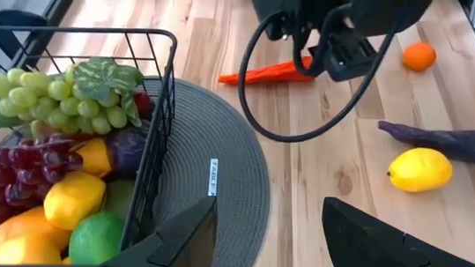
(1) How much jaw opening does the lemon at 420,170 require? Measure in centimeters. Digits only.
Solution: 6.6
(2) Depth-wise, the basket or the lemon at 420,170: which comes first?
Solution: lemon
